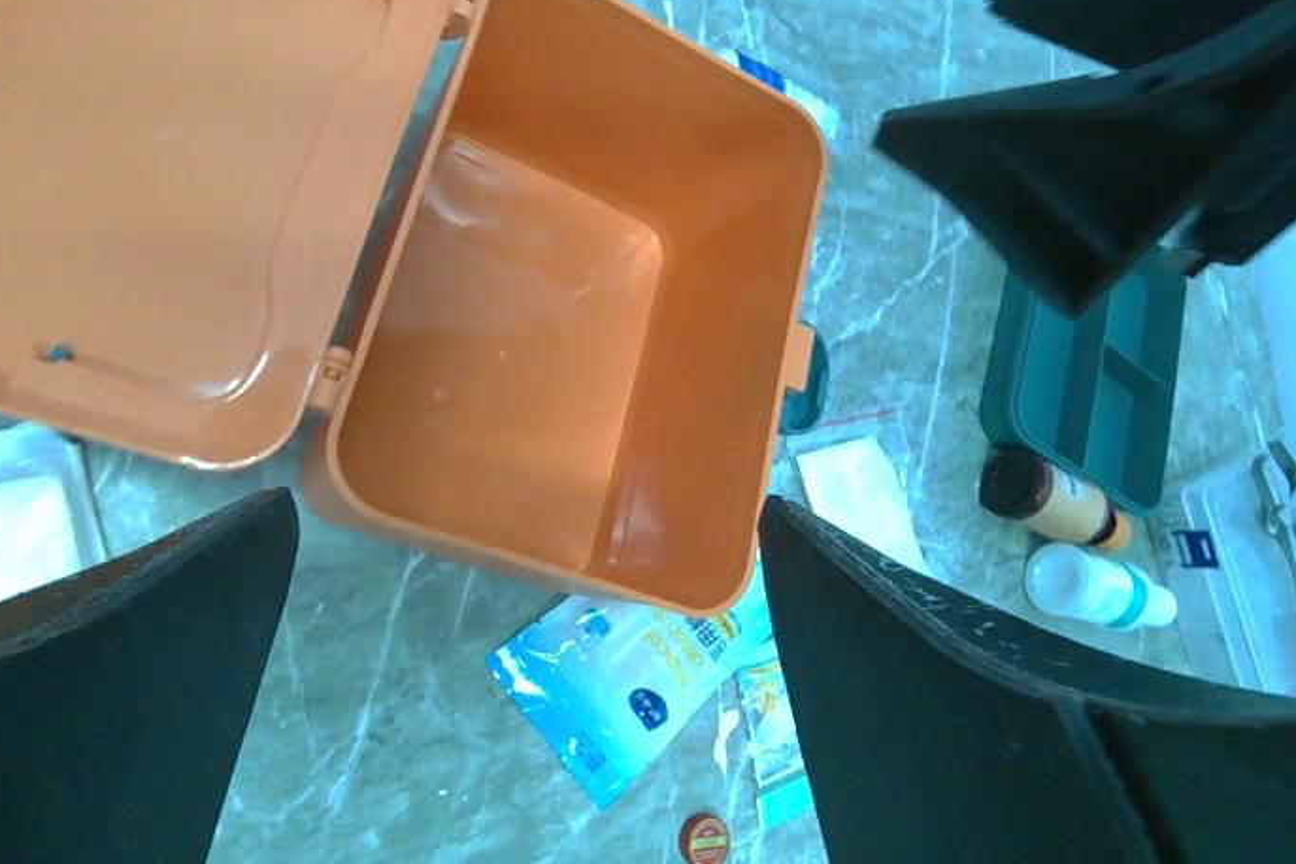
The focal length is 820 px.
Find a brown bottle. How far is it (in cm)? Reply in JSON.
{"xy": [1034, 495], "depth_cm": 49.0}
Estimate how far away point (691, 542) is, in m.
0.338
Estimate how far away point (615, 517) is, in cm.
40.6
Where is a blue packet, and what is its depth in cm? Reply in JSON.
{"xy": [612, 666], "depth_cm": 39.7}
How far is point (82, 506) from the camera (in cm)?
31.5
